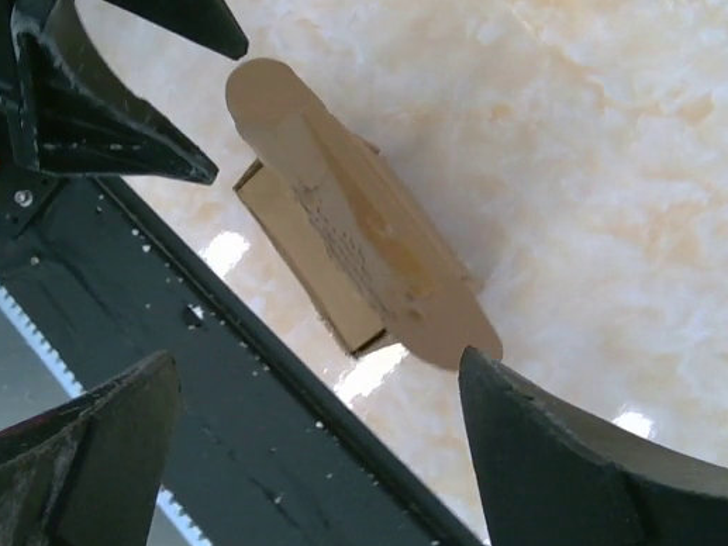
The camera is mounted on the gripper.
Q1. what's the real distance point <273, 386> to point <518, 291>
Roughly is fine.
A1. The straight-line distance between point <273, 386> and point <518, 291> is 0.17 metres.

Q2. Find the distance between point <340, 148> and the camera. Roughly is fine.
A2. From the viewpoint of this photo, point <340, 148> is 0.26 metres away.

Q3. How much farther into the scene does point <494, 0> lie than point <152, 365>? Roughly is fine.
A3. Measured from the camera, point <494, 0> sits behind point <152, 365> by 0.25 metres.

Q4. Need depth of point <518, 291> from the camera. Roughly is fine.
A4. The camera depth at point <518, 291> is 0.35 metres.

